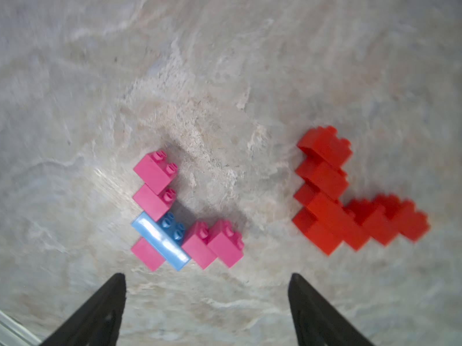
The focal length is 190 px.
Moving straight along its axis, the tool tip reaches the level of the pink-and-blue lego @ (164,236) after 3.0 inches.
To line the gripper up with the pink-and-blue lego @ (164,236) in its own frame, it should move 1.8 inches left and 1.7 inches down.
